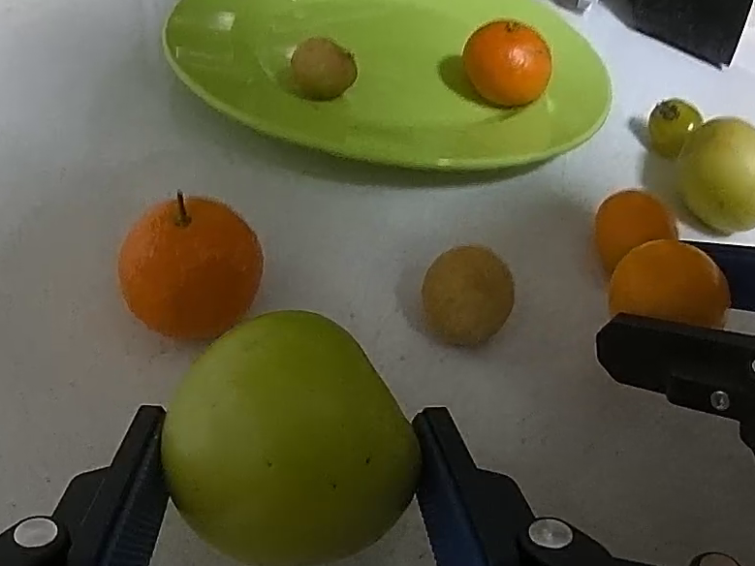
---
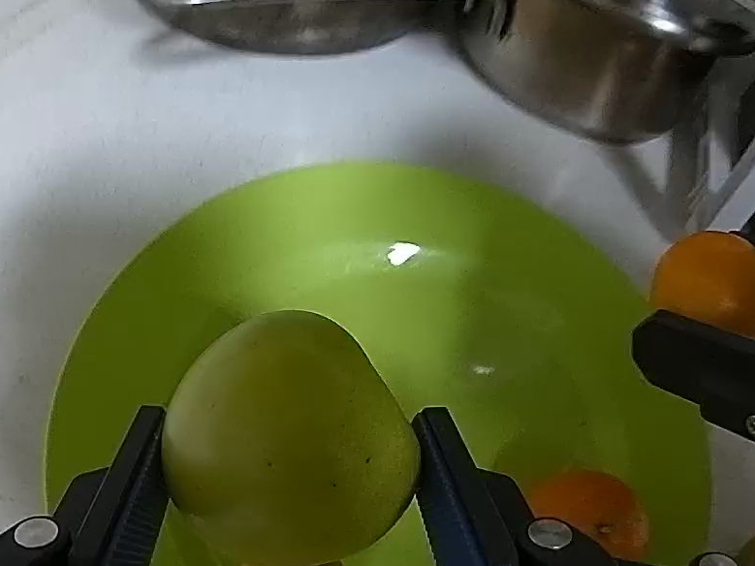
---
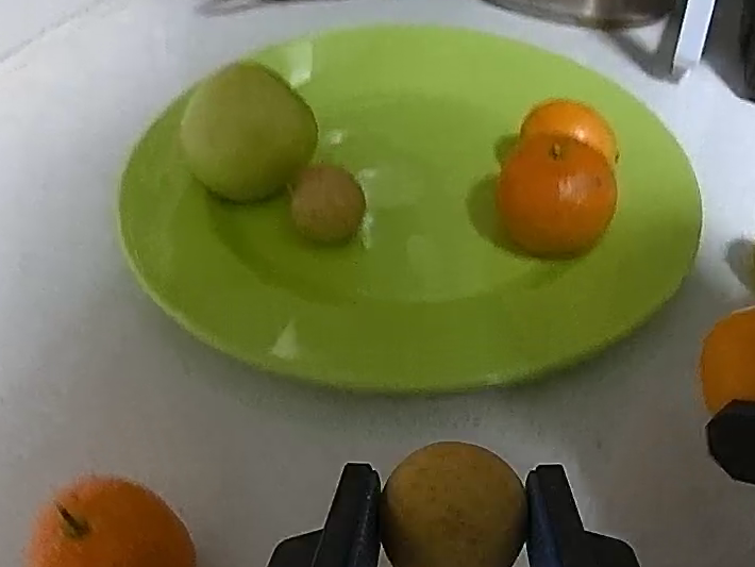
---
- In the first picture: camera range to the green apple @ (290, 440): 8.9 cm
